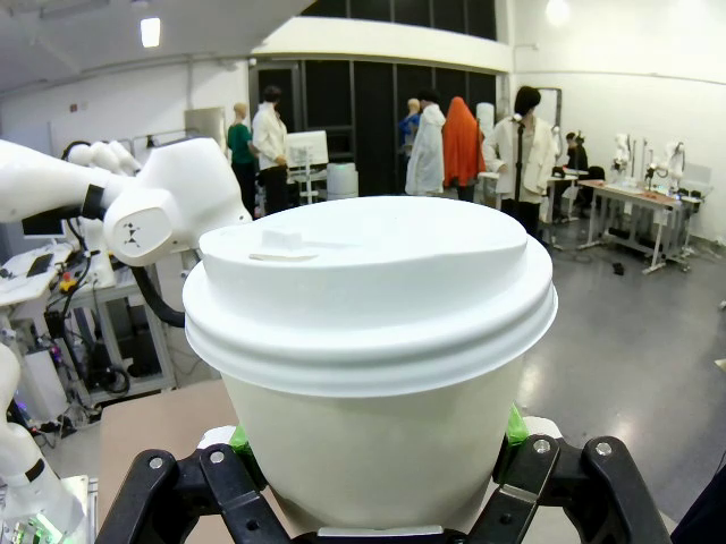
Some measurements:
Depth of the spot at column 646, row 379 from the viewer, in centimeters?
Roughly 217.0 centimeters from the viewpoint.

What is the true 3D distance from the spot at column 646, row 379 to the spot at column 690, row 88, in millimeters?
I get 4739 millimeters.

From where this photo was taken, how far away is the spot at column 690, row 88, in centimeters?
The depth is 402.6 centimeters.

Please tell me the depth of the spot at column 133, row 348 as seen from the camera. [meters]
2.257 meters from the camera.

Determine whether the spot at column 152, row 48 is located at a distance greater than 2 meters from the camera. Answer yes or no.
yes

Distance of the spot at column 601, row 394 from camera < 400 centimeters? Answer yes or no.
yes

